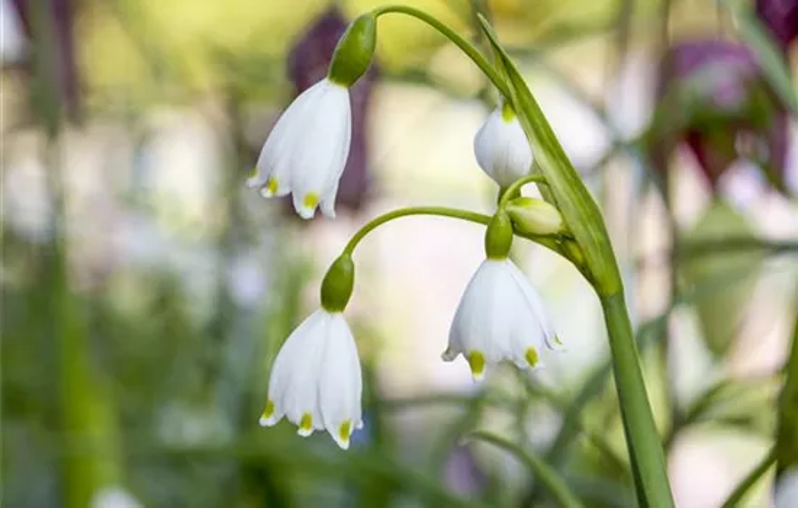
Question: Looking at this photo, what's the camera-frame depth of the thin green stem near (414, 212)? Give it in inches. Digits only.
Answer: 11.2

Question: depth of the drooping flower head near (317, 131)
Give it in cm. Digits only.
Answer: 29.2

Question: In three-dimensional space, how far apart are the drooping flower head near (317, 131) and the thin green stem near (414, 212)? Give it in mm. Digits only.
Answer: 18

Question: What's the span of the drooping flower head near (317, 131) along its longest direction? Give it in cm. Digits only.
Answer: 2.7

